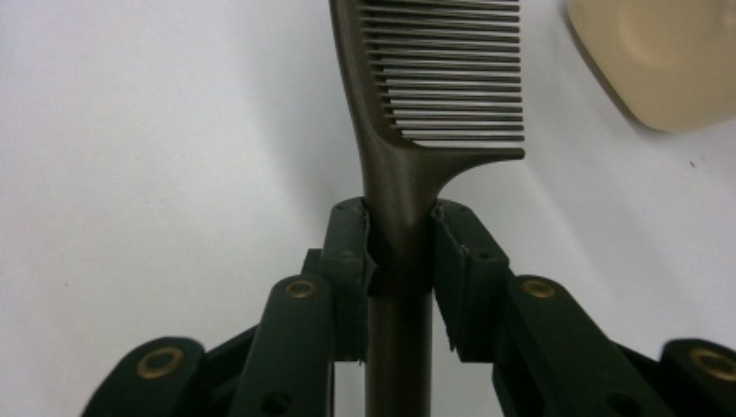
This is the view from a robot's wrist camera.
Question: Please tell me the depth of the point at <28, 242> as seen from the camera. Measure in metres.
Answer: Looks like 0.144 metres.

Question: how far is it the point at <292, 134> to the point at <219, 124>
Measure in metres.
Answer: Looks like 0.030 metres.

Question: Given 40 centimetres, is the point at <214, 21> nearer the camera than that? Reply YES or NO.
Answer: YES

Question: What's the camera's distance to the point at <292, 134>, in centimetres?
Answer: The depth is 15.4 centimetres.

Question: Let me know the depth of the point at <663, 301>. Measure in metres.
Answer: It's 0.151 metres away.

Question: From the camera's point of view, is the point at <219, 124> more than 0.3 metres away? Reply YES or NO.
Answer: NO

